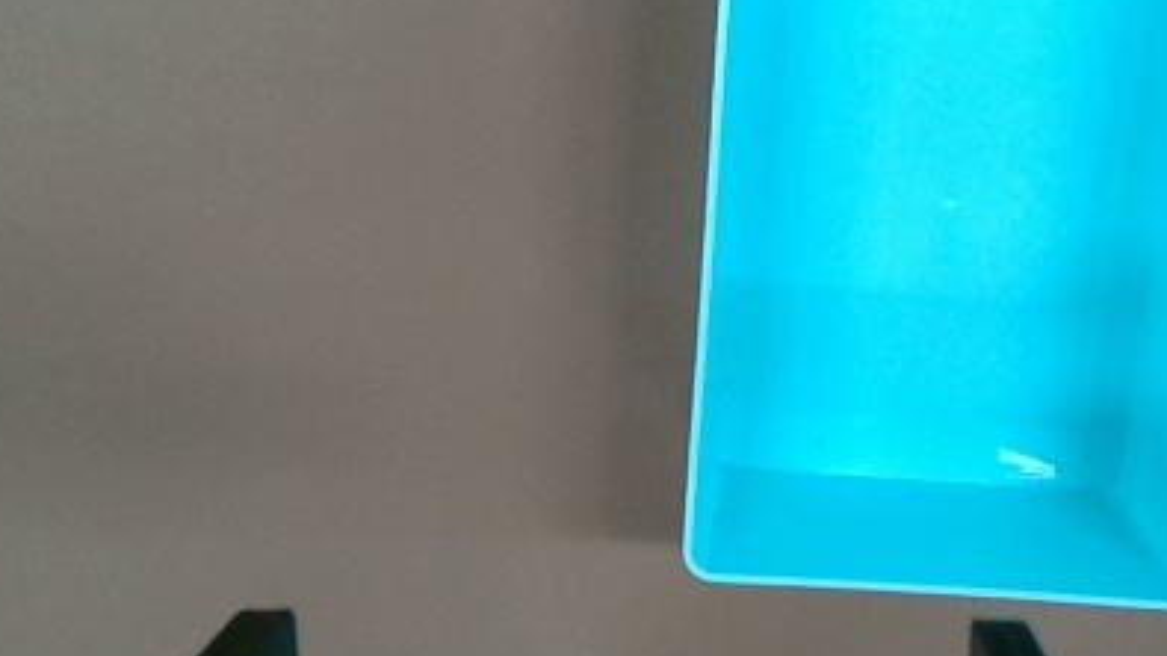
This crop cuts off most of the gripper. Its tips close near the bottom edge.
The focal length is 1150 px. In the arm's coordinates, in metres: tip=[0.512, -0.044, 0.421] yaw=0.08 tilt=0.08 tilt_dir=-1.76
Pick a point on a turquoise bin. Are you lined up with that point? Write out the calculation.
Turquoise bin: pixel (1003, 84)
Where the gripper would land: (706, 179)
Error right in the picture ≈ 0.146 m
Error up in the picture ≈ 0.045 m
Picture right, in the arm's axes = (cos(yaw), sin(yaw)) = (cos(0.08), sin(0.08)) = (0.997, 0.080)
Picture up, in the arm's axes = (-sin(yaw), cos(yaw)) = (-0.080, 0.997)
Move = error right × picture right + error up × picture up = 0.146 × (0.997, 0.080) + 0.045 × (-0.080, 0.997) = (0.142, 0.057) m
Goal = tip + move = (0.512, -0.044) + (0.142, 0.057) = (0.654, 0.013) m
Length of the move = √(0.142² + 0.057²) = 0.153 m
Lined up (within 0.02 m)? 0.153 ≥ 0.02, so no
